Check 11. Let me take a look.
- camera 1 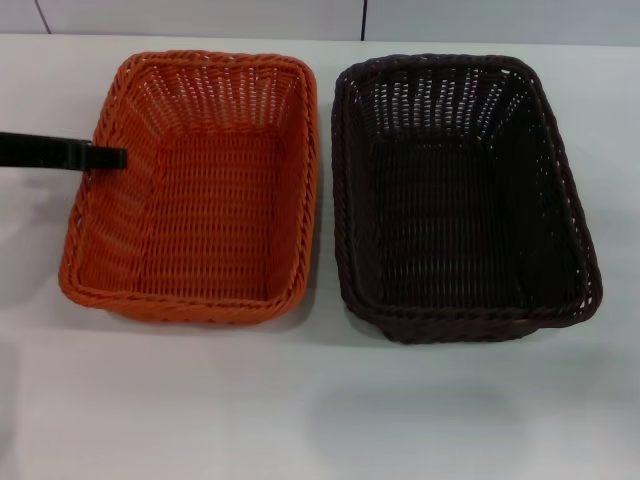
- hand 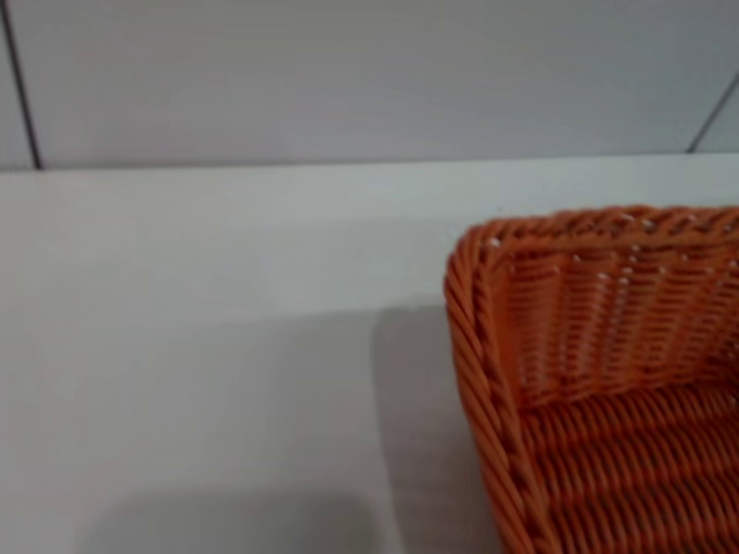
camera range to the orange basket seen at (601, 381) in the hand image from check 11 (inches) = 13
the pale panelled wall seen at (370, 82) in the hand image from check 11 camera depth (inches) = 15
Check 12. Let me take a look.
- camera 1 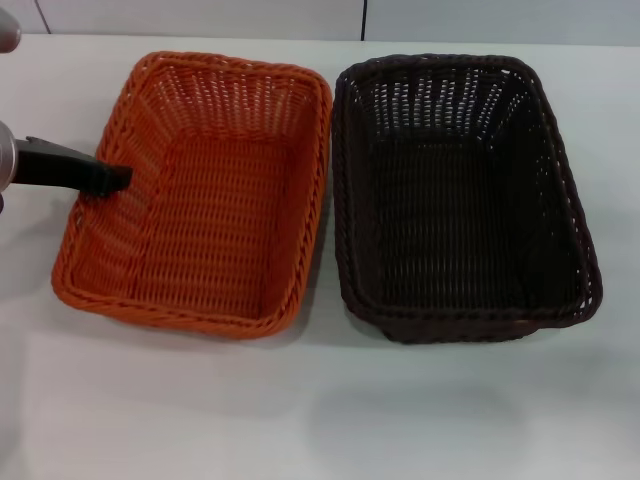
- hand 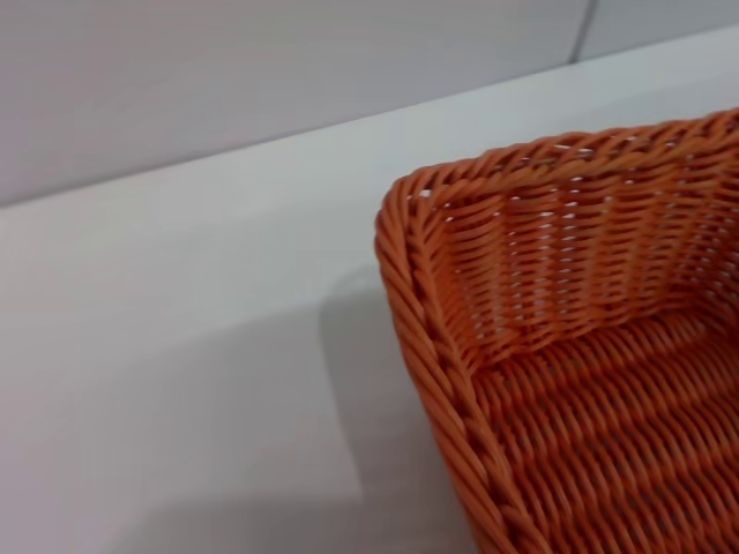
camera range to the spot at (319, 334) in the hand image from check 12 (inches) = 13
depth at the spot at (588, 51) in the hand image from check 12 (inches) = 19
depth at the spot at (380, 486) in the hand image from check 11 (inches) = 11
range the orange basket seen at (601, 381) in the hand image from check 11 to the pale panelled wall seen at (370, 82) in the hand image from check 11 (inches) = 8
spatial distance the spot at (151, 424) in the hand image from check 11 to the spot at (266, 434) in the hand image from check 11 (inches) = 2
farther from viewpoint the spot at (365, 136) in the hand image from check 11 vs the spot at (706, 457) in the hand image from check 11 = spot at (365, 136) in the hand image from check 11
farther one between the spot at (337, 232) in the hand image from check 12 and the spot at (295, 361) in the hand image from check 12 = spot at (337, 232) in the hand image from check 12
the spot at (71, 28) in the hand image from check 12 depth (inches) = 12
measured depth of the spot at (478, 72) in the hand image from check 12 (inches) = 18
